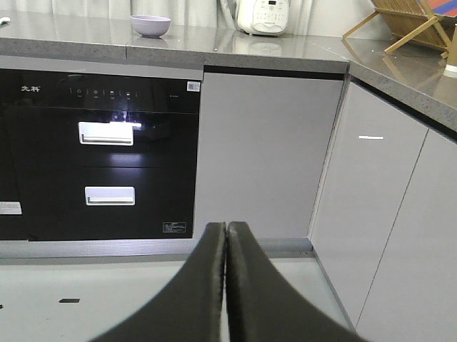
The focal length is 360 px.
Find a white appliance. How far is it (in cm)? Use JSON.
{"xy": [259, 17], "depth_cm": 144.4}
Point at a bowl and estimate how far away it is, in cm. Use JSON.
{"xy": [150, 26], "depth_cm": 115.3}
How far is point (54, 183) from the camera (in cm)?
121.9
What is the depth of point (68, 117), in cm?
112.0
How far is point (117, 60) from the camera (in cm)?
105.0
